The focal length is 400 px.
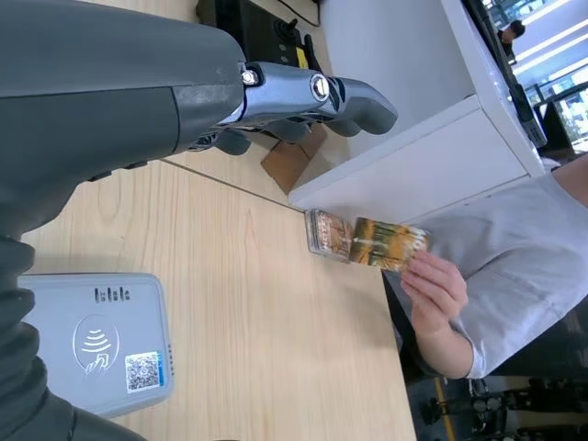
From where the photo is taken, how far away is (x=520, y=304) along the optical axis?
59.4 cm

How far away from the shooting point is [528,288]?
596 mm

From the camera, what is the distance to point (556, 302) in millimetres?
592

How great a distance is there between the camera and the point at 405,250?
0.49 metres

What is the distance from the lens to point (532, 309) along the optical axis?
591 millimetres

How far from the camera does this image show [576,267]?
0.59 metres

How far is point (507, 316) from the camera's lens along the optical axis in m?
0.59

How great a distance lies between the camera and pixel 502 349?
0.59 metres
